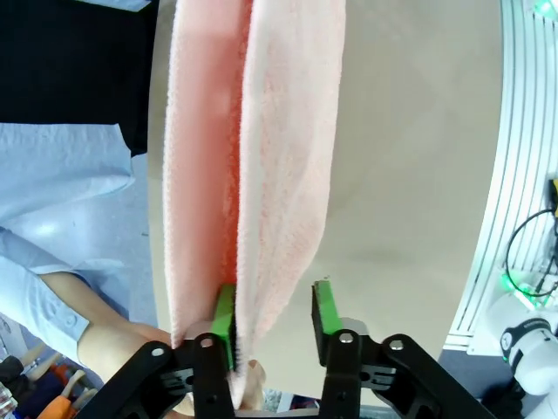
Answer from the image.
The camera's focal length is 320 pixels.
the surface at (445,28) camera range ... 38 cm.
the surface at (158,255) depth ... 60 cm.
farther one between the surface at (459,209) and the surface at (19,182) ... The surface at (459,209).
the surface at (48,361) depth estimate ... 206 cm.
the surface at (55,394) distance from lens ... 196 cm.
